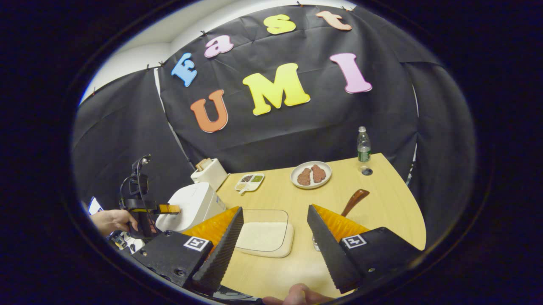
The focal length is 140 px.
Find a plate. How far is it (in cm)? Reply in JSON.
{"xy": [306, 165], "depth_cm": 72.5}
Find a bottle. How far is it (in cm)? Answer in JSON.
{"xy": [362, 141], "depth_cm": 48.1}
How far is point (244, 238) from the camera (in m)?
0.39
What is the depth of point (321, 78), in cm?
63.3
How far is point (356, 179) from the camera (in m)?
0.51
